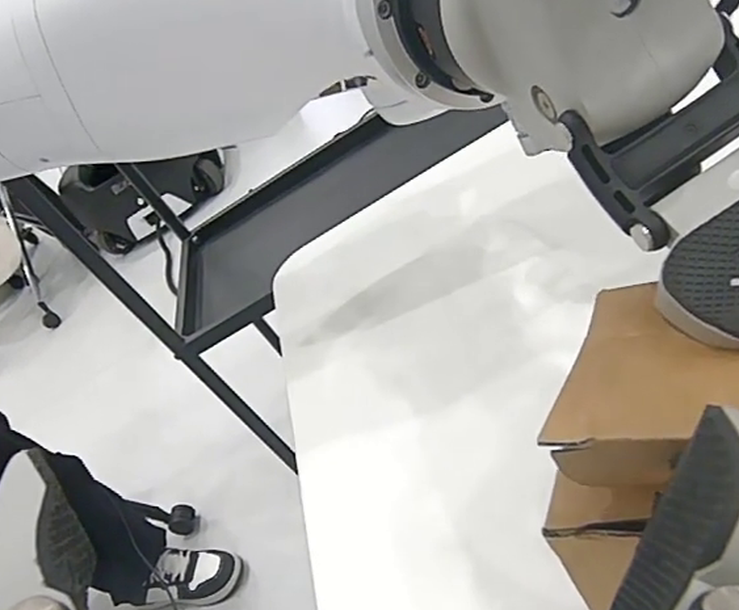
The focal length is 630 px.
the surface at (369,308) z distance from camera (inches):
14.3
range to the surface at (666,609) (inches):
3.0
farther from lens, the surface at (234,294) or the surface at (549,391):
surface at (234,294)
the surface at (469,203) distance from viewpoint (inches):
15.4
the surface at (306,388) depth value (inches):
13.4
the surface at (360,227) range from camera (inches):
16.9
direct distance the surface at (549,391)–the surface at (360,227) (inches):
7.9
